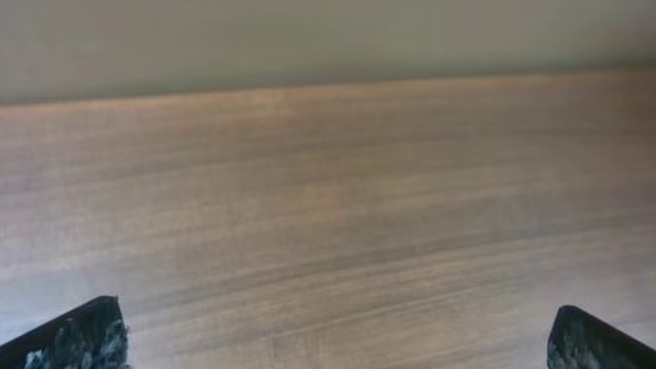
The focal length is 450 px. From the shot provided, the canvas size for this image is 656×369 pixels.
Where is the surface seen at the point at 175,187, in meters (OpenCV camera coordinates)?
(-0.153, 0.003, 0.454)

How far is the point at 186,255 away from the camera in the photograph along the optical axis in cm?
42.0

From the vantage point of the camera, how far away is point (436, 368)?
0.392m

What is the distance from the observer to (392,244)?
0.448 meters

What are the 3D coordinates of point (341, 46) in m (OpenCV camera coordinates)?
(0.016, -0.163, 0.520)

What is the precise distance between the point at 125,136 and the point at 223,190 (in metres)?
0.124

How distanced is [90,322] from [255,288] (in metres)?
0.333

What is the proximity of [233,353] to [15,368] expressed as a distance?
335 mm

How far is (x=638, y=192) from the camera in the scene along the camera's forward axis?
51.7 cm

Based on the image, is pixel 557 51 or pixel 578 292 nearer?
pixel 578 292

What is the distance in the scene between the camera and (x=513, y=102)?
0.570m

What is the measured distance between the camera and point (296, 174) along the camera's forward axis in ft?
1.567

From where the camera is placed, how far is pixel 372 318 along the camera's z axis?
0.408 meters

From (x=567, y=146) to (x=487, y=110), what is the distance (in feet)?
0.351

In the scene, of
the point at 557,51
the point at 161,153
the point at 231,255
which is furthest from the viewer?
the point at 557,51

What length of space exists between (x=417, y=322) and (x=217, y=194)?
0.229 meters

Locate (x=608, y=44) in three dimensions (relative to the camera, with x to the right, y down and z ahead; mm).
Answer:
(399, -198, 608)

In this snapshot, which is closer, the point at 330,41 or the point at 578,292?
the point at 578,292

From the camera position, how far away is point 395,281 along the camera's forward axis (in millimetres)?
428

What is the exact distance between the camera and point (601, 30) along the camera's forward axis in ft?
1.908

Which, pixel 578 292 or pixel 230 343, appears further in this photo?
pixel 578 292

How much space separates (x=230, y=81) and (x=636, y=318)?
504 mm

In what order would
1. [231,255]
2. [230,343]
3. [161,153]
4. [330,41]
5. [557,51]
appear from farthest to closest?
[557,51], [330,41], [161,153], [231,255], [230,343]
